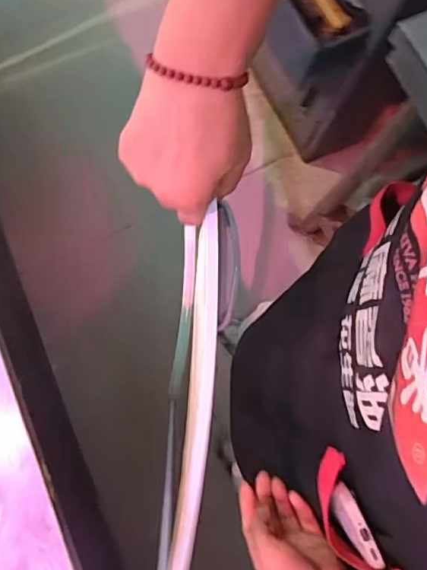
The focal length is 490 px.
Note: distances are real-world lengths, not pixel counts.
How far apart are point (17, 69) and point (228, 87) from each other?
1.39m

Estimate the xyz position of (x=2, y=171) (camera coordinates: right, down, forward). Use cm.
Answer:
(-71.2, -37.9, 152.2)

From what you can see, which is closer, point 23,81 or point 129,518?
point 129,518

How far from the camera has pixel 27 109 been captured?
4.856ft

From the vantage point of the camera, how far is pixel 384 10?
993 mm

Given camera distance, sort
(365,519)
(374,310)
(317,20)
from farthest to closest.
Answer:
(317,20) > (365,519) > (374,310)

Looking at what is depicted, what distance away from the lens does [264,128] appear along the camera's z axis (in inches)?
58.42

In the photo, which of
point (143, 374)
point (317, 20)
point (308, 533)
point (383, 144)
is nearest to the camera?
point (308, 533)

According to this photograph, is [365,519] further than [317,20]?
No

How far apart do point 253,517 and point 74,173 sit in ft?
4.47

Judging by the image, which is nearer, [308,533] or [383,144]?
[308,533]

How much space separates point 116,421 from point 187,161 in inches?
42.29

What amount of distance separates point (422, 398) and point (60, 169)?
5.148ft

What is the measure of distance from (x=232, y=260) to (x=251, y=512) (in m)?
0.29

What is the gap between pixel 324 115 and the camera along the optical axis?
1312mm

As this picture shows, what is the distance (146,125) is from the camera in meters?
0.33

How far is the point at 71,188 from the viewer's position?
1639 millimetres

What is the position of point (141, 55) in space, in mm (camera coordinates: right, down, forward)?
(-240, -728, 1514)

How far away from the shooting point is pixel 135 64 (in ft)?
5.01

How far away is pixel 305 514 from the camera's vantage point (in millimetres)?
544

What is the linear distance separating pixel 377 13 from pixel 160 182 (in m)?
0.86

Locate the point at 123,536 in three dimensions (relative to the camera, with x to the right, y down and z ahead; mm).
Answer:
(-213, 564, 1093)

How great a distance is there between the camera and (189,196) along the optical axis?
0.34 m
